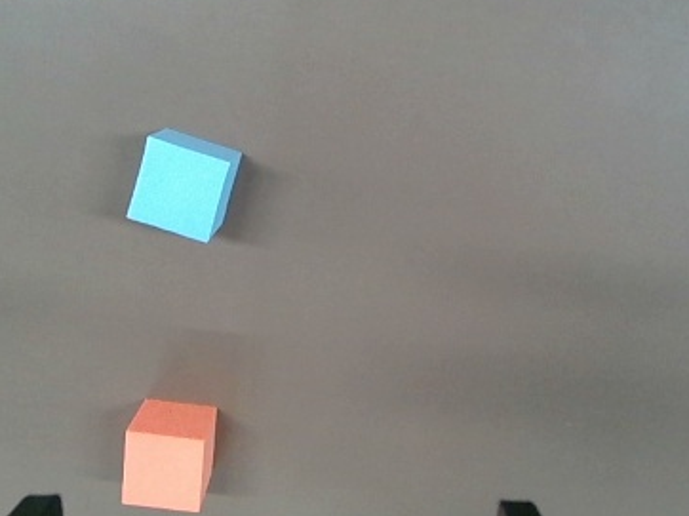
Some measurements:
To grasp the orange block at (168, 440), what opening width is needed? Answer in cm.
Approximately 6 cm.

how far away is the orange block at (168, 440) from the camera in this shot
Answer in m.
Looks like 0.56 m.

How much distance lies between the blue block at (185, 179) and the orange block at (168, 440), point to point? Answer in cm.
Looks like 20 cm.

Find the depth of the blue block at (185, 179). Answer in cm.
Somewhere near 50 cm.

